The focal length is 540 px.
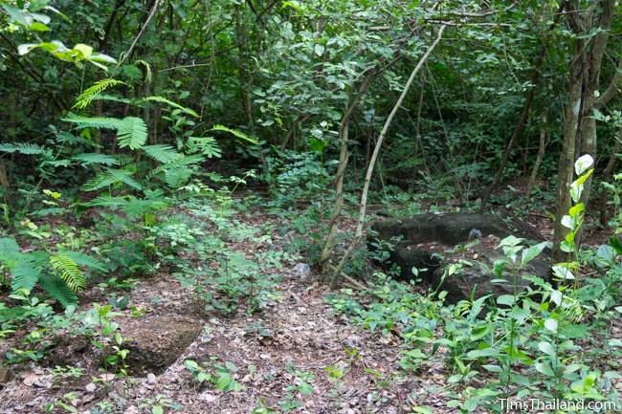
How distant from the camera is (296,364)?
146 inches

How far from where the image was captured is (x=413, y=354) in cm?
343

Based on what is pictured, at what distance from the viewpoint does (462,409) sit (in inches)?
101

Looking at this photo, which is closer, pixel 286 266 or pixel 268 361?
pixel 268 361

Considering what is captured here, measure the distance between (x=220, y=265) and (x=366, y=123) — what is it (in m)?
3.90

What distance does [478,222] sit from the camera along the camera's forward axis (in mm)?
5707

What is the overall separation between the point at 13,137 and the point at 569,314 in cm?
650

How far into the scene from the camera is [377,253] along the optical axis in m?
5.71

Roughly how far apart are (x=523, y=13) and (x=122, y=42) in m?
4.31

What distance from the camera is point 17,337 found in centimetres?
368

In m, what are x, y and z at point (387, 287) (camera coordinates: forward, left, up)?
(4.52, -0.64, -0.68)

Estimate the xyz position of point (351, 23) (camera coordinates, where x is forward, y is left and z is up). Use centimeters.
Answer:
(462, -35, 158)

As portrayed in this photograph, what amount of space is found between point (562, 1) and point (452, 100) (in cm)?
410

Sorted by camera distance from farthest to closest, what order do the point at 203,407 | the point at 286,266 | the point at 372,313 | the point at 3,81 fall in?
the point at 3,81 > the point at 286,266 > the point at 372,313 > the point at 203,407

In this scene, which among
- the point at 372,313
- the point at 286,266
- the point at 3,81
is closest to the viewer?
the point at 372,313

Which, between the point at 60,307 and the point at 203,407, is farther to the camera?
the point at 60,307

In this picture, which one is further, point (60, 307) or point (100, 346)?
point (60, 307)

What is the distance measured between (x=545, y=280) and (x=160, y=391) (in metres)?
3.29

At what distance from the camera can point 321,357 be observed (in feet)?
12.5

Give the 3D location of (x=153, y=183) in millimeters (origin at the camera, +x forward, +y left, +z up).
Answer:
(5762, 1691, 257)

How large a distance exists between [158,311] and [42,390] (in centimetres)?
104

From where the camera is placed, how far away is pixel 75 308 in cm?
377

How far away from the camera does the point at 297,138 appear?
8086 mm
